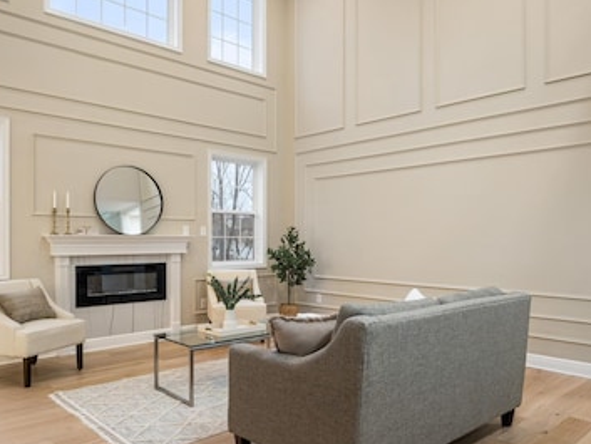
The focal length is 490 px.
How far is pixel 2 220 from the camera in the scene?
14.9 ft

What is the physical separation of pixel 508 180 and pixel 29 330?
4.30 meters

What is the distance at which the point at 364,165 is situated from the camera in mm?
5937

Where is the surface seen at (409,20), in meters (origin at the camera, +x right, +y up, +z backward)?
(1.26, 2.20, -5.51)

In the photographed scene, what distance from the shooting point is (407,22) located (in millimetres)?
5527

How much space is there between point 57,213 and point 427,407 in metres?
4.03

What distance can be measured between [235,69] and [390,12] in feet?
6.65

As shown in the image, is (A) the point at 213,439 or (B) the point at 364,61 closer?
(A) the point at 213,439

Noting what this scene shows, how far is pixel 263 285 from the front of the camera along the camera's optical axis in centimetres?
661

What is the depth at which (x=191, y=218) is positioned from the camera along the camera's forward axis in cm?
589

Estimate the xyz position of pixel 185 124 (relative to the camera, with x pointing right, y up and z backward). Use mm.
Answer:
(-1291, 1131, -5897)

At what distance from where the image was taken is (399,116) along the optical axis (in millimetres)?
5565

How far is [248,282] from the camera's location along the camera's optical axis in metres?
5.78

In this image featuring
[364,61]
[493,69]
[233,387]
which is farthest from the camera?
[364,61]

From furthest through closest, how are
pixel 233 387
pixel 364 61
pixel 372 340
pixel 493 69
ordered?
pixel 364 61 → pixel 493 69 → pixel 233 387 → pixel 372 340

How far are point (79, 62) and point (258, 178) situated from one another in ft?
8.34

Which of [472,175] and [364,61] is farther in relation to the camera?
[364,61]

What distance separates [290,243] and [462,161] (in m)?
2.48

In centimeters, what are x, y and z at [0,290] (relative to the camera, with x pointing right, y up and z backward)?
(-246, -58, -417)

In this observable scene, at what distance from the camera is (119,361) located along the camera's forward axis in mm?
4575

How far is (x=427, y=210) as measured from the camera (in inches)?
207

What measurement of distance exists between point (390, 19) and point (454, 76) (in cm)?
117

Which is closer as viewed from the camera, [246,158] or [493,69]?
[493,69]
